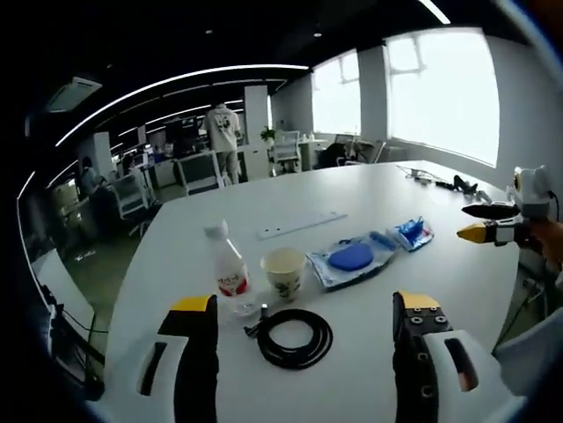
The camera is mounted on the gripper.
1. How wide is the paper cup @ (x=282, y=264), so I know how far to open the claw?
~2.6 inches
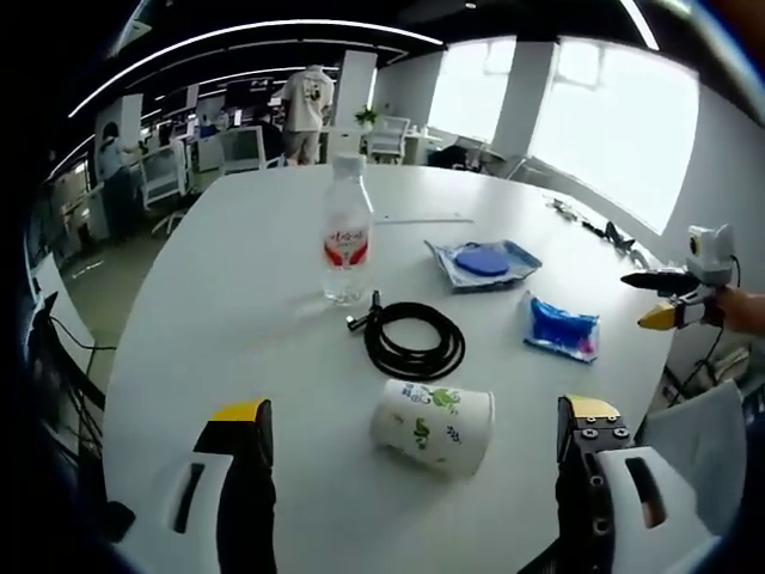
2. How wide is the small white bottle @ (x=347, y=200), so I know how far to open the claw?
~1.9 inches
